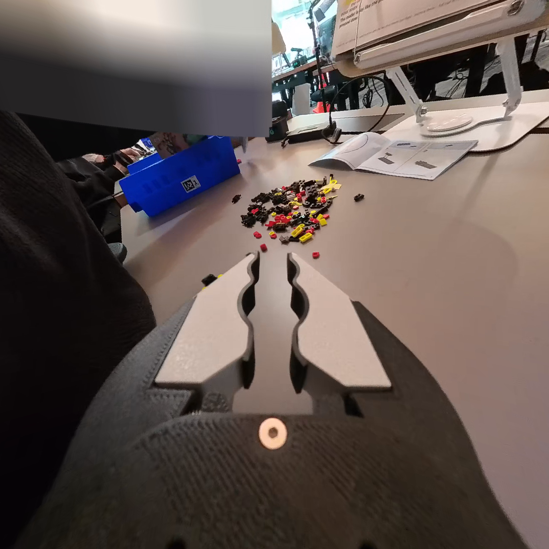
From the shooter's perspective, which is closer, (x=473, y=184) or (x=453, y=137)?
(x=473, y=184)

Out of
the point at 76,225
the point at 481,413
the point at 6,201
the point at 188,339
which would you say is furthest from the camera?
the point at 76,225

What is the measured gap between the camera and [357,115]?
2.113 ft

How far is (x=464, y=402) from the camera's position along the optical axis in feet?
0.449

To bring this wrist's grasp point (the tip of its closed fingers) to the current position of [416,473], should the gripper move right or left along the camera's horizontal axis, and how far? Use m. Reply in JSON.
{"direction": "right", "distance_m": 0.027}

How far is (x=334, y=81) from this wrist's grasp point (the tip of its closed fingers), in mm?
2519

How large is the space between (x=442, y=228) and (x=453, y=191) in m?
0.076

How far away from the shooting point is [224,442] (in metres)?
0.048

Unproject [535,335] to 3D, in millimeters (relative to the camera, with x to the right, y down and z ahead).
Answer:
(169, 40, 149)

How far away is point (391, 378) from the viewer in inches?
2.57

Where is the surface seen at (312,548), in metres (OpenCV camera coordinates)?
(0.006, 0.043, 0.036)

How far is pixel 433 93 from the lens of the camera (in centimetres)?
202.6

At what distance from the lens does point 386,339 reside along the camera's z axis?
7.7 cm

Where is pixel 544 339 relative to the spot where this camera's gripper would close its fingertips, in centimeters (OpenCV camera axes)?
(17.1, 5.6, -0.7)

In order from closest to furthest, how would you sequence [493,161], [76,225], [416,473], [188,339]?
[416,473] → [188,339] → [76,225] → [493,161]

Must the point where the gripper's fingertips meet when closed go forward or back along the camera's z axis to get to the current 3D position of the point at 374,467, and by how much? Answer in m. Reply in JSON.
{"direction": "back", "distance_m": 0.108}

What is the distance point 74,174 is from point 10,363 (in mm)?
1185

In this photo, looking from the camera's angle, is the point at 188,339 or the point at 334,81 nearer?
the point at 188,339

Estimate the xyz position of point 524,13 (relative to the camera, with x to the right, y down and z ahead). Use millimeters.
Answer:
(239, -250, 220)

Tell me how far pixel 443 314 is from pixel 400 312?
0.098 ft

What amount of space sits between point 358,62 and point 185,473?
0.506m

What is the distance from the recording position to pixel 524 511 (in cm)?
10.4

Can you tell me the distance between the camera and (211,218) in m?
0.461

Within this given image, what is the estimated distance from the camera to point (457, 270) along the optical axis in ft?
0.661

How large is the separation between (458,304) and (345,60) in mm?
442

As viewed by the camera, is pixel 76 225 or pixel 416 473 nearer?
pixel 416 473

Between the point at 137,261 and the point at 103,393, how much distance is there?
1.412ft
